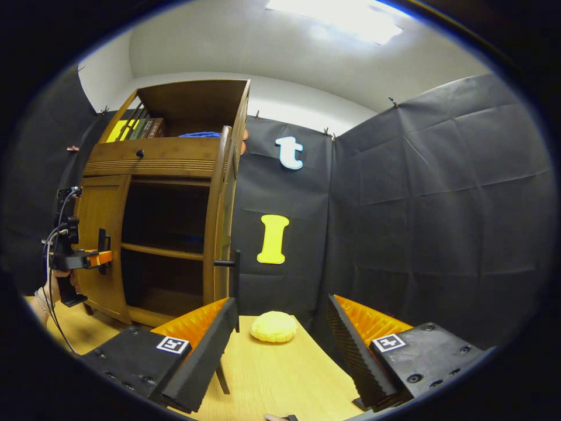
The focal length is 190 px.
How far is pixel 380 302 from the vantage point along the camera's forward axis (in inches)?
27.03

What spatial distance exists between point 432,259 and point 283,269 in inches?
33.37

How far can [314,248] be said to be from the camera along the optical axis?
3.864 ft

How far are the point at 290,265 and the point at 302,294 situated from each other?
0.838 ft

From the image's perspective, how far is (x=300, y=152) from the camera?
127.7 cm

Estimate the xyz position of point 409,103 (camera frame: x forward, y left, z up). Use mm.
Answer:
(683, -707, 677)

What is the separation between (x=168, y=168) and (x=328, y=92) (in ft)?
7.885

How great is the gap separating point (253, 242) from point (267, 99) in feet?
5.018

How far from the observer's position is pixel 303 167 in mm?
1254

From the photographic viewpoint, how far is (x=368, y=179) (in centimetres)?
95.9

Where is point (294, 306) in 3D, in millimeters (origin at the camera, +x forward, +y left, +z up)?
(1085, -91, -718)

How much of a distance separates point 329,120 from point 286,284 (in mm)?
1738

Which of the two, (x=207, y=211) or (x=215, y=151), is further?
(x=215, y=151)

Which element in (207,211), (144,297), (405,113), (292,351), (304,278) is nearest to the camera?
(207,211)

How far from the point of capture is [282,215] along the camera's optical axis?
1.159m

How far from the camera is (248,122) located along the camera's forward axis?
1.240 meters

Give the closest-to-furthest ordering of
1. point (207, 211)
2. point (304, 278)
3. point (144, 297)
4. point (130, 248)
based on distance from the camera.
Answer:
point (207, 211) → point (130, 248) → point (144, 297) → point (304, 278)

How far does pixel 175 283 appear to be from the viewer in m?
0.732

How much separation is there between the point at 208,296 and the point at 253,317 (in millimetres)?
746

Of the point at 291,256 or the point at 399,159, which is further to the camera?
the point at 291,256

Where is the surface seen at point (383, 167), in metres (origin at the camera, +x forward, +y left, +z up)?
(0.866, -0.547, 0.262)

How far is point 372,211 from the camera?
2.932ft
